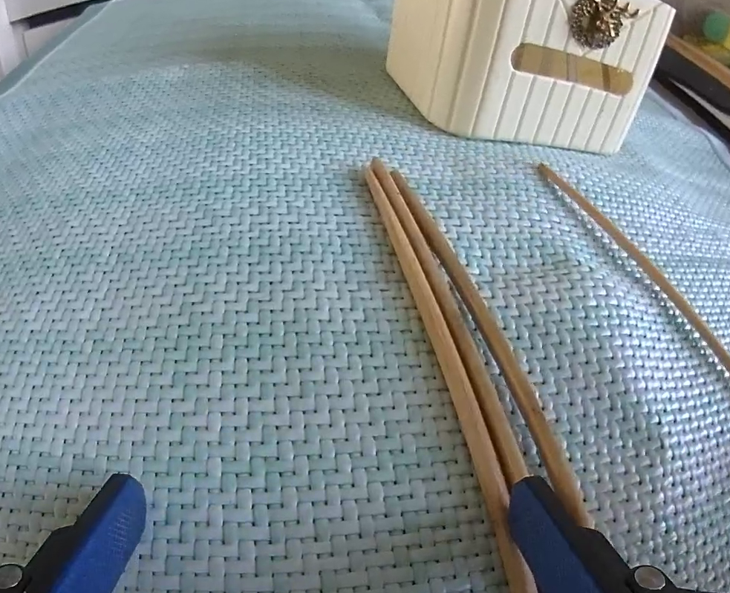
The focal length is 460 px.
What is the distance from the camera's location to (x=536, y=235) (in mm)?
200

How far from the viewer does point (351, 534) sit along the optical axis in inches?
4.19

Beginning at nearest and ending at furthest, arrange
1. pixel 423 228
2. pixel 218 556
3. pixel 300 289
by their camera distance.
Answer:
pixel 218 556 < pixel 300 289 < pixel 423 228

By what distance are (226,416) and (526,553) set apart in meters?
0.090

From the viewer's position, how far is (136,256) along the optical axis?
164mm

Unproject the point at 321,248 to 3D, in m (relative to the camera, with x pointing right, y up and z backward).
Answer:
(-0.017, 0.019, -0.176)

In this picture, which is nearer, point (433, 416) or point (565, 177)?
point (433, 416)

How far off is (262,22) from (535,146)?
1.003 ft

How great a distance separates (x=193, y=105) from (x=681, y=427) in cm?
30.8

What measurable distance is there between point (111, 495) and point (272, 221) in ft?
0.412

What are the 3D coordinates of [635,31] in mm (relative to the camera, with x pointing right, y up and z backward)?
(166, 166, -209)

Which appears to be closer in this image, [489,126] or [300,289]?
[300,289]

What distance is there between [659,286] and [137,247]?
0.780 feet

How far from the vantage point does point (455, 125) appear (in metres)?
0.253

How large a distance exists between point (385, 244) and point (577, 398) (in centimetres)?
9.3

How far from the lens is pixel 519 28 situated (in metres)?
0.205

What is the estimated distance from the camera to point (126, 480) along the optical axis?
0.305 ft

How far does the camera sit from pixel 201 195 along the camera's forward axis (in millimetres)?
193

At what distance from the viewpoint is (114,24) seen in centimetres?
41.8

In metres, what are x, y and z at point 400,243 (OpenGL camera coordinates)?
(0.014, 0.021, -0.177)

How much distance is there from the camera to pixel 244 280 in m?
0.162

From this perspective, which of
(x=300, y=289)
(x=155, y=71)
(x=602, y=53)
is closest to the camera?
(x=300, y=289)

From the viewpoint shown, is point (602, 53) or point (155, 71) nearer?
point (602, 53)
